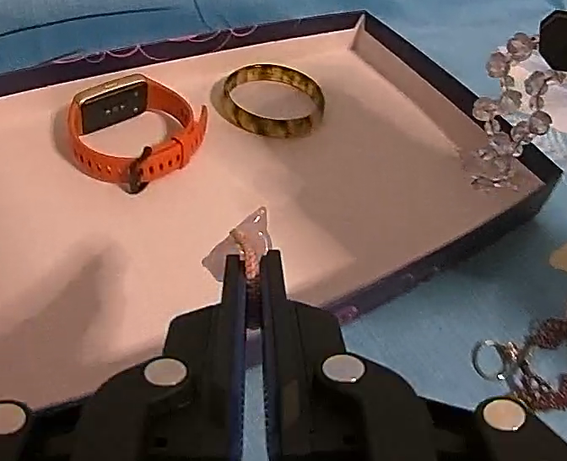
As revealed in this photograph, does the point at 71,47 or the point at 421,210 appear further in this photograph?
the point at 71,47

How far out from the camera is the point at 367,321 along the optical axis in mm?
216

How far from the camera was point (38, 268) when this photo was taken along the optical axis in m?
0.203

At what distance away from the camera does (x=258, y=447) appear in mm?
174

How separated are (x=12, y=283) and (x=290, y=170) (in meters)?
0.147

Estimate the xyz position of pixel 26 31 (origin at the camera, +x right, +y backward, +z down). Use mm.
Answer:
(-170, -294, -126)

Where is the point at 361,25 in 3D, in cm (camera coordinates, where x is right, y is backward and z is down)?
(5.8, -34.8, -14.4)

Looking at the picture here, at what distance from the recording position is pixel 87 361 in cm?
18.2

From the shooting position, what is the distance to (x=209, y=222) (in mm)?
236

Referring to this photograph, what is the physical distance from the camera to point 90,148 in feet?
0.754

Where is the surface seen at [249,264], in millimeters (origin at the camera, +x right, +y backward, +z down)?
(-8, -124, 8)

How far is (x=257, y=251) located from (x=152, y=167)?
0.123 m

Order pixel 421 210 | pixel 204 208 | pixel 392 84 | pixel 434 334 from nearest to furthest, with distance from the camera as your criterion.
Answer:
pixel 434 334
pixel 204 208
pixel 421 210
pixel 392 84

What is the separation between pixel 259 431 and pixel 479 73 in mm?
311

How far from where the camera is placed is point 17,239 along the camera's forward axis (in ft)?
0.688

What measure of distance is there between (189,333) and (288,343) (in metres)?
0.019

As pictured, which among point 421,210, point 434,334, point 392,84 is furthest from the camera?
point 392,84

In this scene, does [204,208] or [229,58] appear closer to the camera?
[204,208]

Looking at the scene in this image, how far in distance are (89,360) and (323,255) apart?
111 mm

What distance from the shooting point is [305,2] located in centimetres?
38.8

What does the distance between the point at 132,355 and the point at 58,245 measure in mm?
62

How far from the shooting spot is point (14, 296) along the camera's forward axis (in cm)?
19.2
